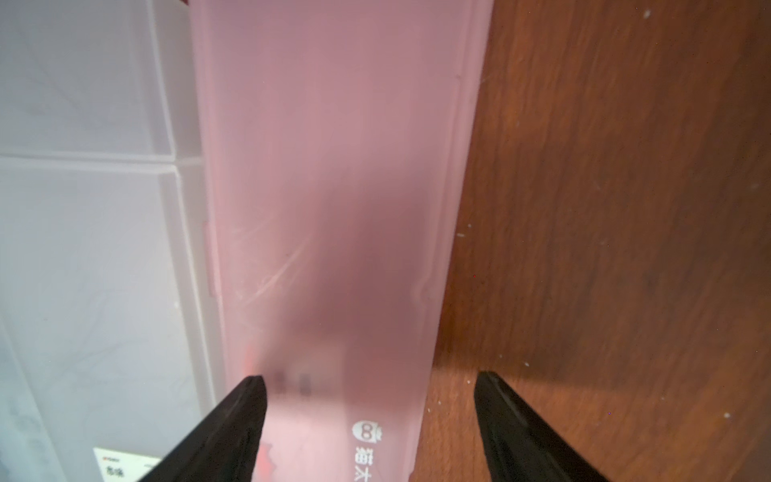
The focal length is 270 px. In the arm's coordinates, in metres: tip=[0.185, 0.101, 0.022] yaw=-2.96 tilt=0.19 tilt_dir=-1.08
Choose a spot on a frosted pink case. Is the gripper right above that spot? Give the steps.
Frosted pink case: at (333, 188)
Where the gripper would land: (379, 365)
Gap right in the picture ≈ -0.014 m
Gap up in the picture ≈ 0.066 m
Picture right, in the arm's axes = (cos(yaw), sin(yaw)) = (cos(-2.96), sin(-2.96)) = (-0.984, -0.181)
Picture up, in the arm's axes = (-sin(yaw), cos(yaw)) = (0.181, -0.984)
Move = gap right × picture right + gap up × picture up = -0.014 × (-0.984, -0.181) + 0.066 × (0.181, -0.984) = (0.026, -0.062) m
New position = tip + move = (0.185, 0.101) + (0.026, -0.062) = (0.211, 0.039) m
Distance to move = √(0.026² + (-0.062)²) = 0.067 m
Lined up (within 0.02 m)? 0.067 ≥ 0.02, so no
